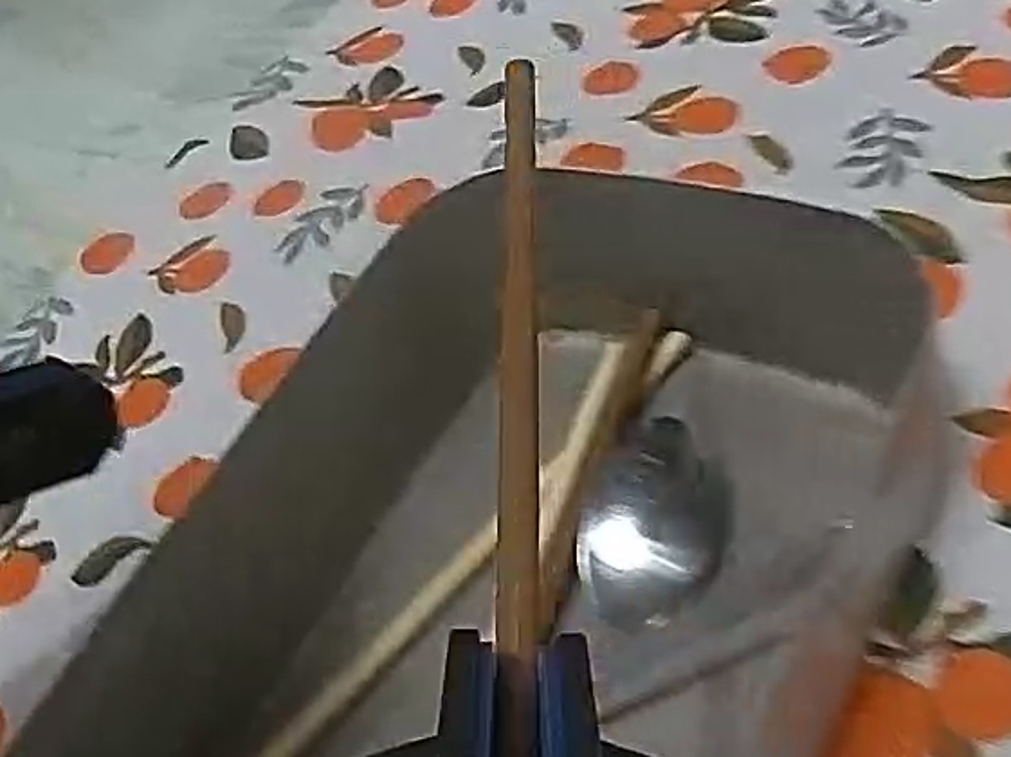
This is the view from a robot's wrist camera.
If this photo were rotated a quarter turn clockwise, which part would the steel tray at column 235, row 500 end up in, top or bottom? Top
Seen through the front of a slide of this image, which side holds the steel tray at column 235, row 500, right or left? Left
